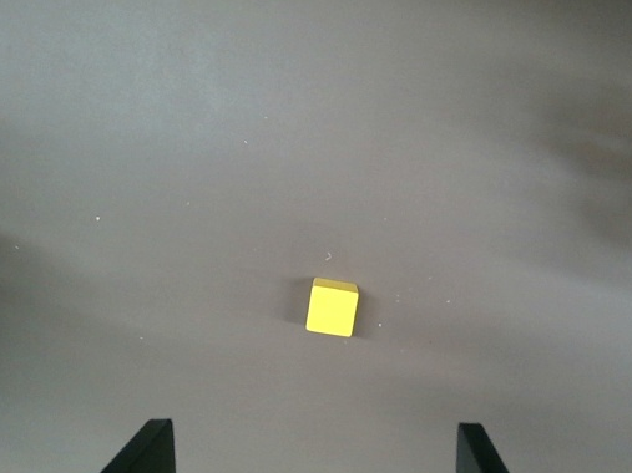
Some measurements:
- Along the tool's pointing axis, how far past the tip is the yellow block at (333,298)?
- 342 millimeters more.
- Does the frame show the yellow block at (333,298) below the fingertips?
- No.
